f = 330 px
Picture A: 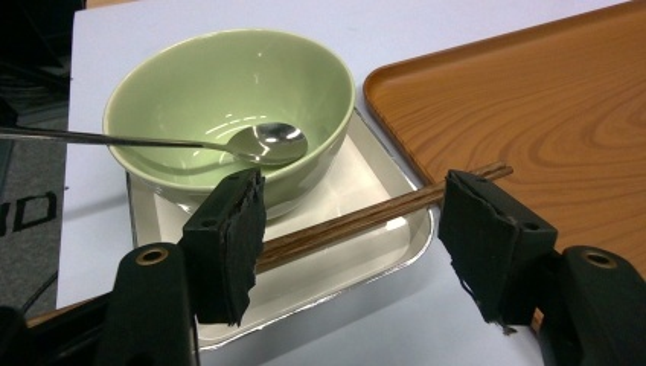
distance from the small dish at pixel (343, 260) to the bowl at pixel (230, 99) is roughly 12.4 centimeters
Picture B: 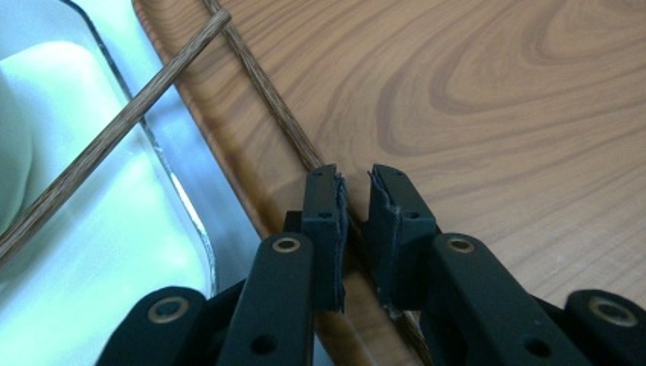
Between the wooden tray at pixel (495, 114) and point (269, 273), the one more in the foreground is point (269, 273).
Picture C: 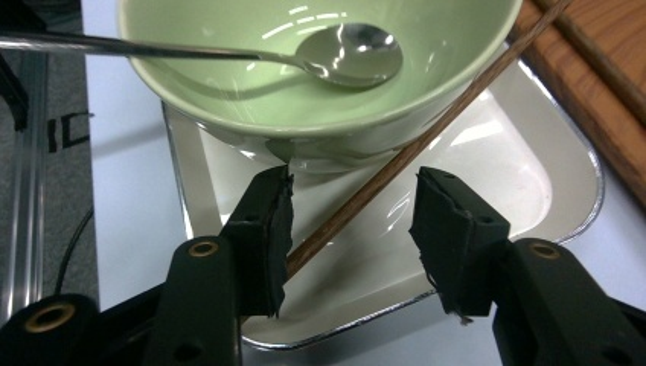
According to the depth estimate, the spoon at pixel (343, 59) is 13.3 centimeters from the camera.
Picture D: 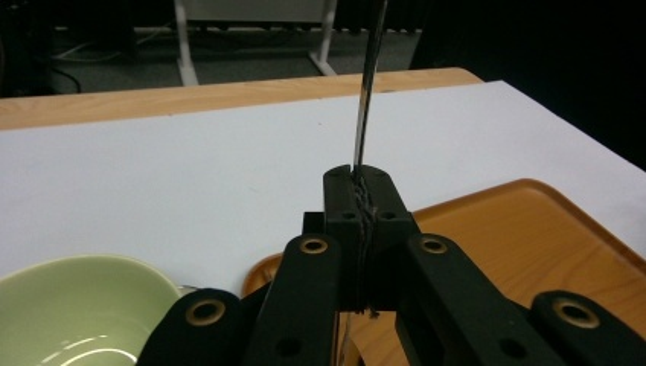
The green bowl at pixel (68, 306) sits 18.3 centimeters from the camera.
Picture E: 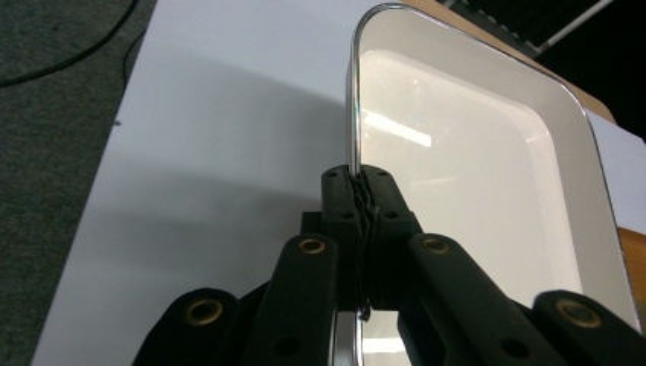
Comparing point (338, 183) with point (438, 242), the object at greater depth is point (338, 183).
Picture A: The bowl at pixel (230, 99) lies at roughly 21.5 centimeters from the camera.
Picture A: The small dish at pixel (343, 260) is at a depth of 18.0 centimeters.
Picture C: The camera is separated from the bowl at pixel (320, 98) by 14.8 centimeters.
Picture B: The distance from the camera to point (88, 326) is 10.4 centimeters.
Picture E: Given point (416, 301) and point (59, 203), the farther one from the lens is point (59, 203).
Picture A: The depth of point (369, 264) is 17.8 centimeters.
